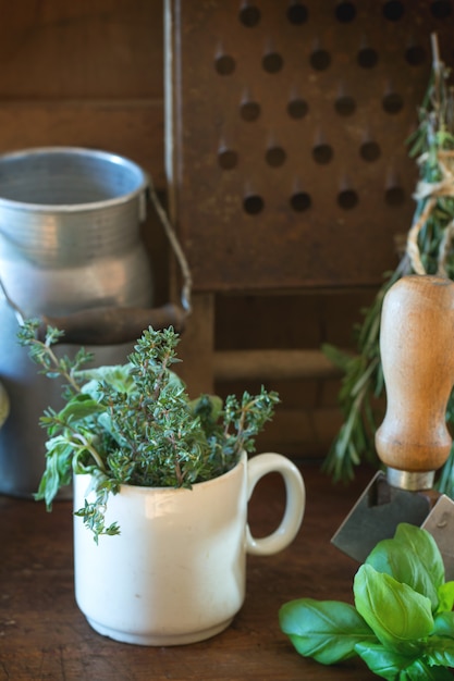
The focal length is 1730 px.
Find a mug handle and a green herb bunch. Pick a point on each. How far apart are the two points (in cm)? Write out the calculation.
Mug handle: pixel (291, 502), depth: about 86.1 cm
Green herb bunch: pixel (136, 422), depth: about 79.6 cm
Gap in the image plane: about 8.5 cm
Depth gap = 86.1 - 79.6 = 6.5 cm
Straight-line distance = sqrt(gap in the image plane^2 + depth gap^2) = sqrt(8.5^2 + 6.5^2) = 10.7 cm
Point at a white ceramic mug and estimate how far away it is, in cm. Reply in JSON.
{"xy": [176, 554], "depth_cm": 80.6}
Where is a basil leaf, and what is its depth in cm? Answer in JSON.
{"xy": [323, 629], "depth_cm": 79.8}
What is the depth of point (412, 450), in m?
0.827
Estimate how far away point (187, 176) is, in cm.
99.8
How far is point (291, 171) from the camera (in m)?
1.005
